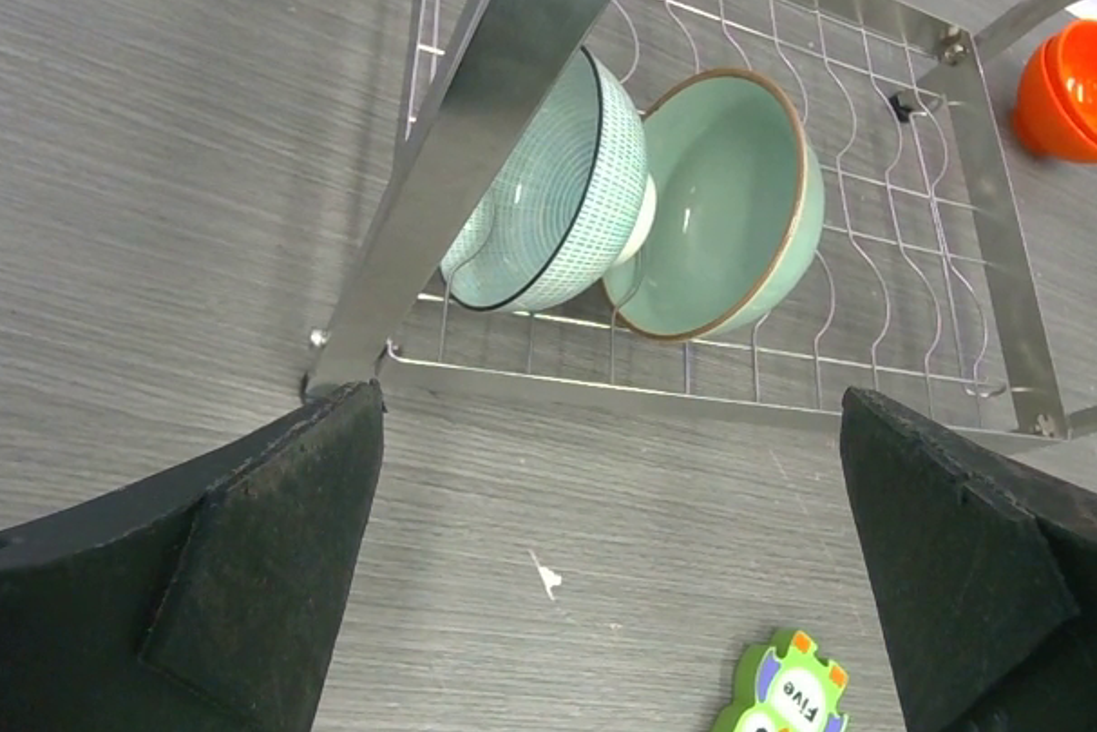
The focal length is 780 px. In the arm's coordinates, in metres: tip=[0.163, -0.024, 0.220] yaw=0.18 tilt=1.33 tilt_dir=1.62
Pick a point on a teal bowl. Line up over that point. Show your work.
Teal bowl: pixel (721, 260)
Spot straight below the gripper: (383, 541)
Gap right in the image ≈ 0.107 m
Gap up in the image ≈ 0.110 m
Image right, in the arm's axes = (cos(yaw), sin(yaw)) = (cos(0.18), sin(0.18)) = (0.984, 0.179)
Image up, in the arm's axes = (-sin(yaw), cos(yaw)) = (-0.179, 0.984)
Move = gap right * image right + gap up * image up = 0.107 * (0.984, 0.179) + 0.110 * (-0.179, 0.984) = (0.086, 0.127) m
Goal = tip + move = (0.163, -0.024) + (0.086, 0.127) = (0.249, 0.103) m
Distance to move = sqrt(0.086^2 + 0.127^2) = 0.153 m
Lined up before the move (within 0.02 m)? 0.153 >= 0.02, so no
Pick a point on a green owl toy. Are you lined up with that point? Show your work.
Green owl toy: pixel (790, 683)
Spot straight below the gripper: (383, 541)
Gap right in the image ≈ 0.188 m
Gap up in the image ≈ -0.056 m
Image right, in the arm's axes = (cos(yaw), sin(yaw)) = (cos(0.18), sin(0.18)) = (0.984, 0.179)
Image up, in the arm's axes = (-sin(yaw), cos(yaw)) = (-0.179, 0.984)
Move = gap right * image right + gap up * image up = 0.188 * (0.984, 0.179) + (-0.056) * (-0.179, 0.984) = (0.195, -0.021) m
Goal = tip + move = (0.163, -0.024) + (0.195, -0.021) = (0.358, -0.045) m
Distance to move = sqrt(0.195^2 + (-0.021)^2) = 0.196 m
Lined up (within 0.02 m)? 0.196 >= 0.02, so no
